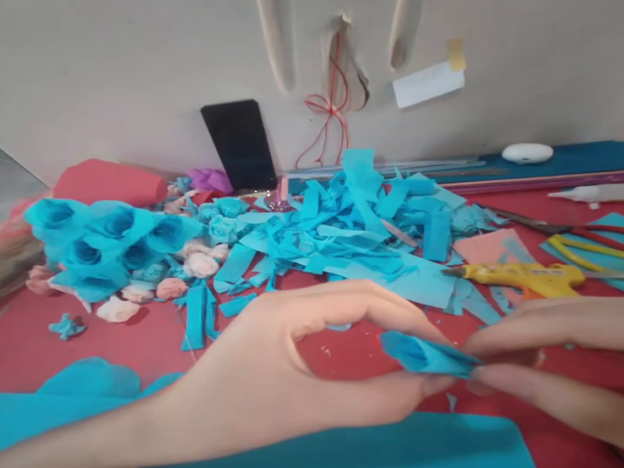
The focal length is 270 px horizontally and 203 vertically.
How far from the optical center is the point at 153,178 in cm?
38.6

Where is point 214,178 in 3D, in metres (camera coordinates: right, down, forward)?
(-0.154, -0.113, 0.444)

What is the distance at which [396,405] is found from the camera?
0.247ft

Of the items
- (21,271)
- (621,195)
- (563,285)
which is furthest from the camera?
(621,195)

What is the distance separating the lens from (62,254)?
0.848 ft

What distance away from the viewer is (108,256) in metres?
0.27

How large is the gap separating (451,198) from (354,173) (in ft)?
0.44

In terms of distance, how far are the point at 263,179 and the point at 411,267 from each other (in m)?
0.29

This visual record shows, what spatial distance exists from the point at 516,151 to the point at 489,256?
0.819 feet

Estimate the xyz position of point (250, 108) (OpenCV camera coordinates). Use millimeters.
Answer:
(-81, -214, 389)

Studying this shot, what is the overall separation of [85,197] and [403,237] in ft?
1.33

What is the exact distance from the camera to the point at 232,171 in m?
0.44

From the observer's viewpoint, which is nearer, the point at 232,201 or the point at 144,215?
the point at 144,215

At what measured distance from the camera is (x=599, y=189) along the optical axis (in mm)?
383

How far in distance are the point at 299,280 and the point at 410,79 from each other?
0.34 metres

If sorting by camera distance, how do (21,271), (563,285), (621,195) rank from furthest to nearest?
(621,195)
(21,271)
(563,285)

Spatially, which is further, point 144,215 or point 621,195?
point 621,195

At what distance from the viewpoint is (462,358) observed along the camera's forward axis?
0.08m

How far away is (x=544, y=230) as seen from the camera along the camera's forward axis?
1.157ft

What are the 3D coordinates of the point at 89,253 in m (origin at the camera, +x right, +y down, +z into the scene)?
(-0.227, 0.026, 0.267)

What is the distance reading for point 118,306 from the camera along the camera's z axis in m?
0.27

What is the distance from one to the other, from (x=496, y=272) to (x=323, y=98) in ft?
1.13
